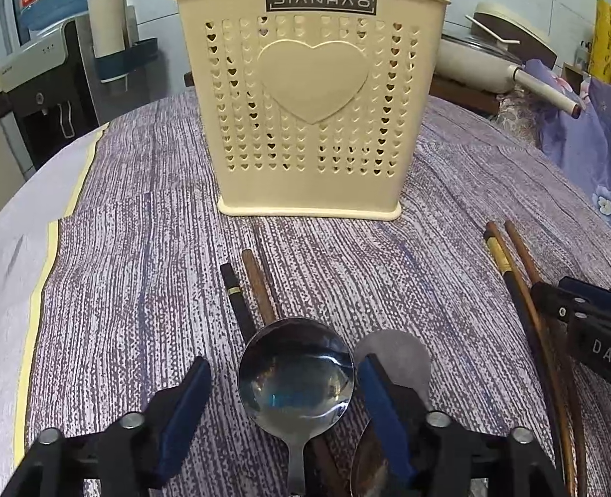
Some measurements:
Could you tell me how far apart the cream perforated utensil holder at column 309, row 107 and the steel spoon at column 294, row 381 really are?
~13.8 cm.
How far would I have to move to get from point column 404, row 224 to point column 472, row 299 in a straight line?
~7.2 cm.
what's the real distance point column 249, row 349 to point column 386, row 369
~6.6 cm.
